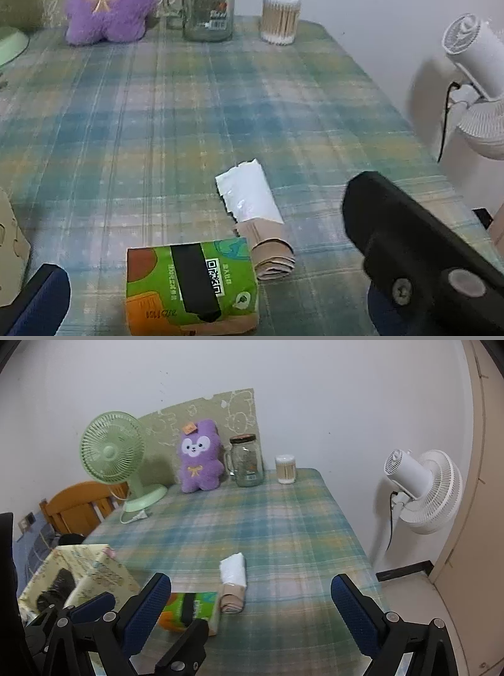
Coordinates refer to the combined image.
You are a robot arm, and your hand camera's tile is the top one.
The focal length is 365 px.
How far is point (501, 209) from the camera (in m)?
1.03
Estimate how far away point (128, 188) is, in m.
0.28
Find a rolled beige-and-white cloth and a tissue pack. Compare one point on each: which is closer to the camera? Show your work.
Rolled beige-and-white cloth: pixel (259, 218), depth ≈ 24.1 cm
Tissue pack: pixel (191, 288), depth ≈ 18.8 cm
Comparison: 18.8 < 24.1
Closer: tissue pack
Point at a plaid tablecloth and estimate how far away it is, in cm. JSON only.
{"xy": [153, 106], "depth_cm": 37.2}
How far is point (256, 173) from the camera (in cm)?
26.9
